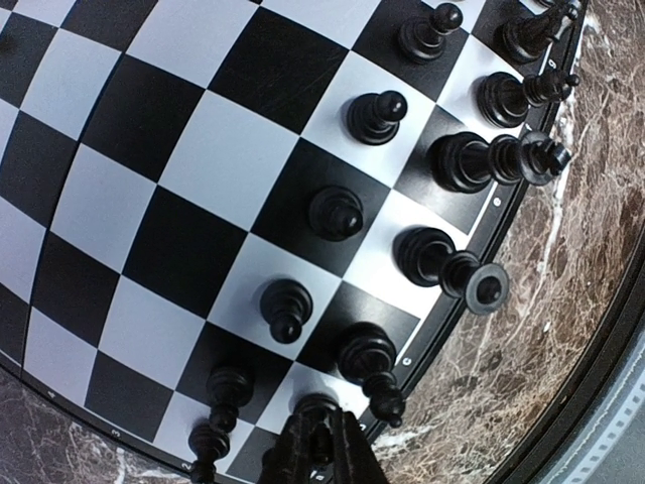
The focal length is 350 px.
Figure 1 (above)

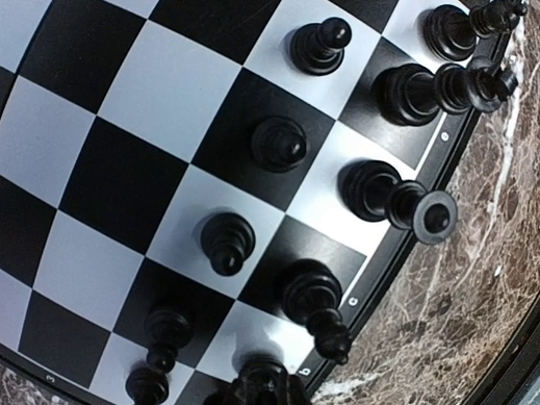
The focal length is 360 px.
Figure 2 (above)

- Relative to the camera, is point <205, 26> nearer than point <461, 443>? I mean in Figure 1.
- yep
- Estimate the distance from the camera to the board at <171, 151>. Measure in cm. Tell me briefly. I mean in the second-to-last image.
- Around 9.4 centimeters.
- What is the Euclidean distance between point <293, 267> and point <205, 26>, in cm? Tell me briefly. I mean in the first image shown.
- Around 8.0 centimeters.
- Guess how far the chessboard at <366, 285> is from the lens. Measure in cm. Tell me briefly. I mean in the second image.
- 11.5 centimeters.
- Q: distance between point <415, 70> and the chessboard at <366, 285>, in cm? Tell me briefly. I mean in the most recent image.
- approx 7.0 centimeters
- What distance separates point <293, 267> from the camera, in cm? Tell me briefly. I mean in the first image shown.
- Estimated at 10.3 centimeters.
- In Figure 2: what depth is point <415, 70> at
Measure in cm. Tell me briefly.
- Around 9.5 centimeters.
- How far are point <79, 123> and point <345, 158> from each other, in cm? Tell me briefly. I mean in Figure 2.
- roughly 8.0 centimeters
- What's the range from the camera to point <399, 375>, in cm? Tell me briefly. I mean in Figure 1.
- 11.4 centimeters, roughly.
